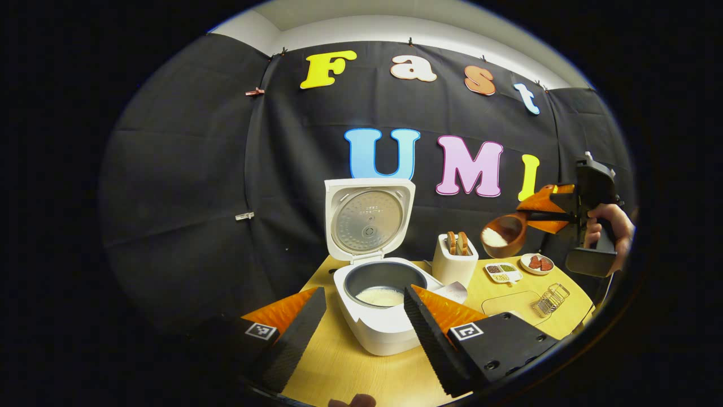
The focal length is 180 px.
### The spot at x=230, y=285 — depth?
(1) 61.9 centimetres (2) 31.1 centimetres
1

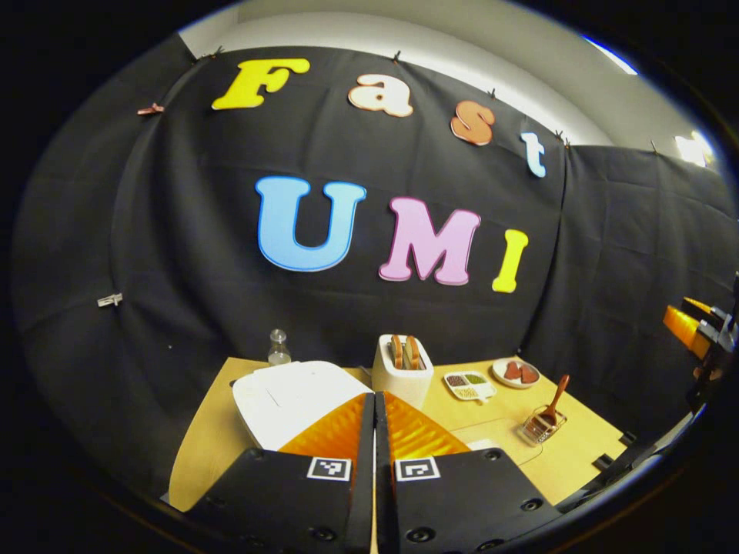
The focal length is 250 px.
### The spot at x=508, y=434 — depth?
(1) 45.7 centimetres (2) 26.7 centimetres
1

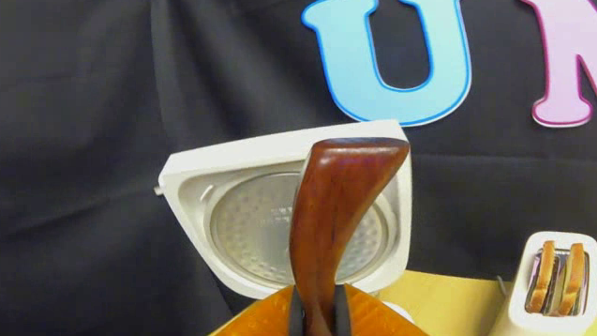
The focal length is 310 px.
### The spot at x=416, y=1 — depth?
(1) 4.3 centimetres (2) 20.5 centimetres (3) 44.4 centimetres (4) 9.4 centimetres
3

